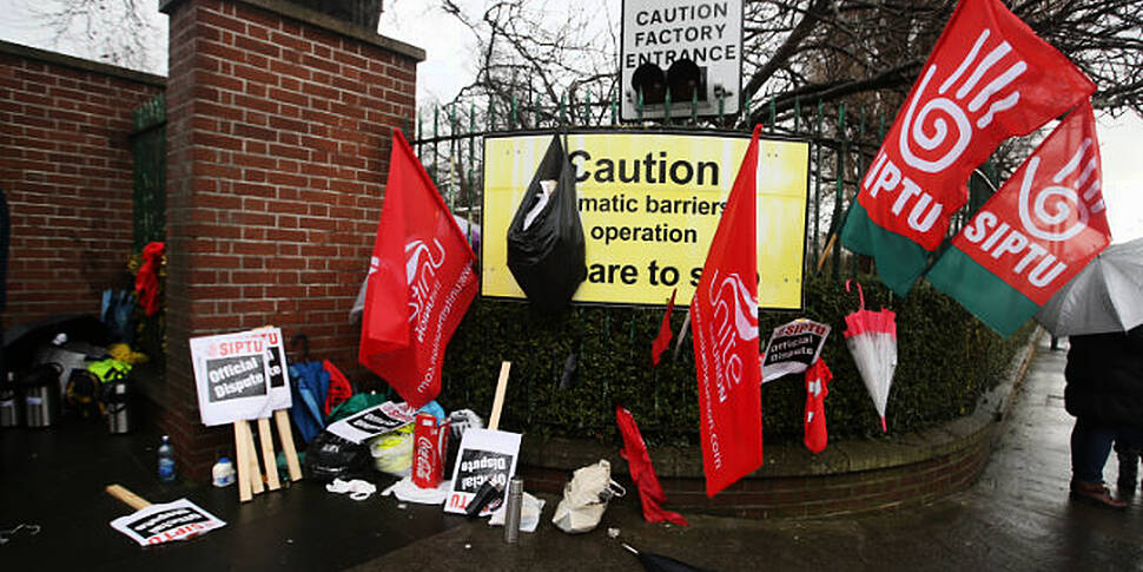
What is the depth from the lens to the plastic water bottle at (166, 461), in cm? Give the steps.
Edge pixels: (166, 435), (166, 481)
Physical span across the line of sight: about 29.5 cm
Apparent span = 481 - 435 = 46 px
Focal length: about 610 px
Distance = focal length * physical span / apparent span = 610 * 29.5 / 46 = 391.2 cm
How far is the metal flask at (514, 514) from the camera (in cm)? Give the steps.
Edge pixels: (516, 477), (511, 544)
Physical span across the line of sight: about 34.4 cm
Apparent span = sqrt((516 - 511)^2 + (544 - 477)^2) = 67 px
Distance = focal length * physical span / apparent span = 610 * 34.4 / 67 = 313.2 cm
